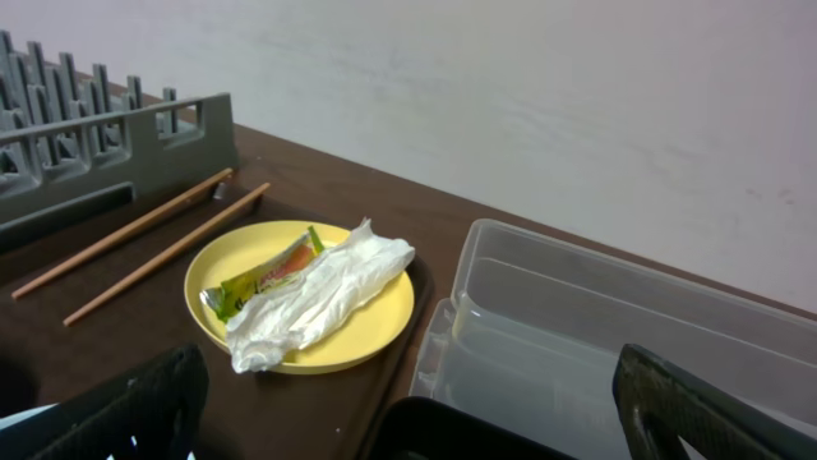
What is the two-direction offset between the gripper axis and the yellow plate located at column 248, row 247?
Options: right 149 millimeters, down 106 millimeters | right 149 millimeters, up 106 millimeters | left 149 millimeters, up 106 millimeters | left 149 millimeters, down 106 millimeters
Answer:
left 149 millimeters, down 106 millimeters
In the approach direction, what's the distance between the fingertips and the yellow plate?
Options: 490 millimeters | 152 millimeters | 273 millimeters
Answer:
273 millimeters
